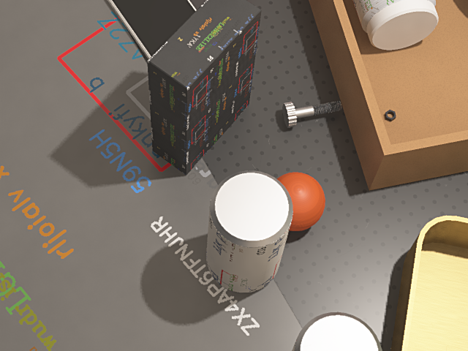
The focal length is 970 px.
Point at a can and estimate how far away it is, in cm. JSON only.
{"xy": [247, 230], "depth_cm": 75.1}
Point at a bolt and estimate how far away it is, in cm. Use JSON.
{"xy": [306, 111], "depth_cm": 91.9}
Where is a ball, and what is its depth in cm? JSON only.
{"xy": [303, 199], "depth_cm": 84.2}
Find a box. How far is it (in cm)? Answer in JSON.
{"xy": [202, 80], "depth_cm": 77.3}
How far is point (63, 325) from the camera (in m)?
0.837
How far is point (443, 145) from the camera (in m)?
0.849
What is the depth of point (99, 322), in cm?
84.0
